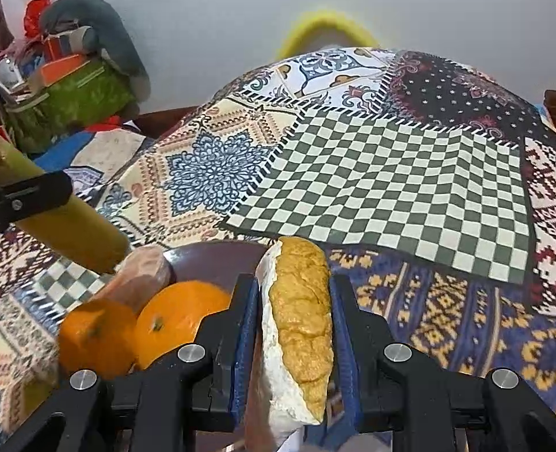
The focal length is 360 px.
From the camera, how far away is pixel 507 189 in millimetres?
274

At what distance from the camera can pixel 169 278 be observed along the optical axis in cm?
27.6

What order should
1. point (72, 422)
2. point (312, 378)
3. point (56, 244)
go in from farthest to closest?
point (56, 244)
point (312, 378)
point (72, 422)

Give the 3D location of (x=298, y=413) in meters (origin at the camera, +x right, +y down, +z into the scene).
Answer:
(0.005, 0.049, 0.084)

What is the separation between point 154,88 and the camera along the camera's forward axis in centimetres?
156.0

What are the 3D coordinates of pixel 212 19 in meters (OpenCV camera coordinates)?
(-0.272, -0.820, 1.242)

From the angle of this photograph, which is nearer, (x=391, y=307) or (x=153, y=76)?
(x=391, y=307)

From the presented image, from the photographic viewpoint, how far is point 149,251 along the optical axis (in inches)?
11.17

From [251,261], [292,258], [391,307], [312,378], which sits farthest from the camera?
[251,261]

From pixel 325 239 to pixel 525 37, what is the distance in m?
1.237

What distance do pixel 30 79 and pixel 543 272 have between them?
1.785 m

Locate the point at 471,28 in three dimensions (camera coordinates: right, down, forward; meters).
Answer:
(0.674, -0.678, 0.969)

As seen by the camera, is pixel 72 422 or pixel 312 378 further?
pixel 312 378

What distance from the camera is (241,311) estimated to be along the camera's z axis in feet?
0.322

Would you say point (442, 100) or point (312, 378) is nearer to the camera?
point (312, 378)

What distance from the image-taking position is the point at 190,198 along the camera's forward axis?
0.370m

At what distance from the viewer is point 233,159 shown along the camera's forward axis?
40.2 cm

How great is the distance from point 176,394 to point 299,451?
12.3 cm

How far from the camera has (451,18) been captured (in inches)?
38.31

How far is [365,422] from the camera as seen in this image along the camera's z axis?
66 millimetres

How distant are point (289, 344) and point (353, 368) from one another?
0.081ft

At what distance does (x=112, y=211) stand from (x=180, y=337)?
0.855ft
